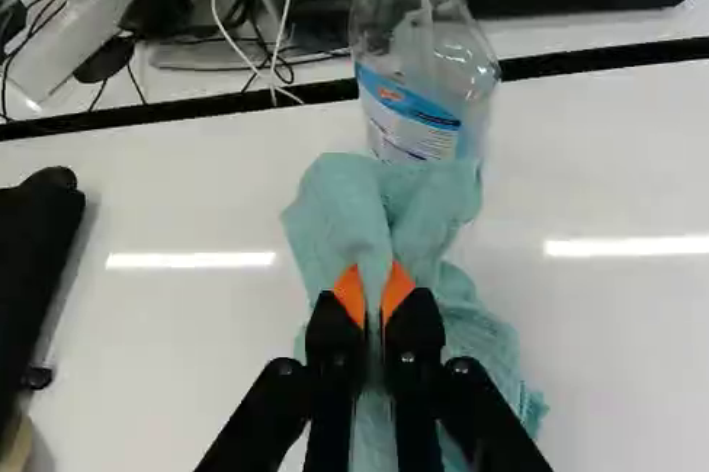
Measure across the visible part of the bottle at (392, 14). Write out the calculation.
Real size ≈ 7.2 cm
Edge pixels: (350, 22), (464, 1)
Apparent size = √((464 - 350)² + (22 - 1)²) = 116 px
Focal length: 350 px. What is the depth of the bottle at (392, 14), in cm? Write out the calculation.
Depth = focal length · real size / apparent size = 350 · 7.2 / 116 = 21.7 cm
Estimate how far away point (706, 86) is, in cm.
32.7
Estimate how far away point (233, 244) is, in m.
0.328
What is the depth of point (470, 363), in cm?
12.4
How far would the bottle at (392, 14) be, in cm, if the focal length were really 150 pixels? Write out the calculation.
Depth = focal length · real size / apparent size = 150 · 7.2 / 116 = 9.3 cm
